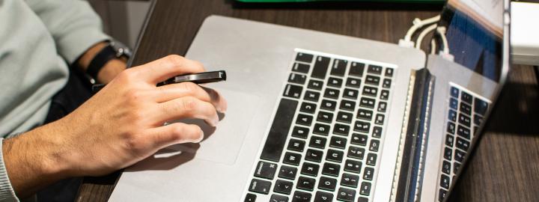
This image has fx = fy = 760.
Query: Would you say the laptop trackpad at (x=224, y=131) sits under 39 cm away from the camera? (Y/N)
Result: N
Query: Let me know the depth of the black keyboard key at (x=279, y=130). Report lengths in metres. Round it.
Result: 0.87 m
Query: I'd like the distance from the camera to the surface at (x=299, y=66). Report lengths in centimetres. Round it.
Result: 94 cm
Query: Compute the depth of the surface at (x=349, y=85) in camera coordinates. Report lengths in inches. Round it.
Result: 36 in
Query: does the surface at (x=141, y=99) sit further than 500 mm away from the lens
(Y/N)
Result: Y
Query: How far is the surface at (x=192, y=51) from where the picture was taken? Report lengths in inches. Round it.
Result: 38 in
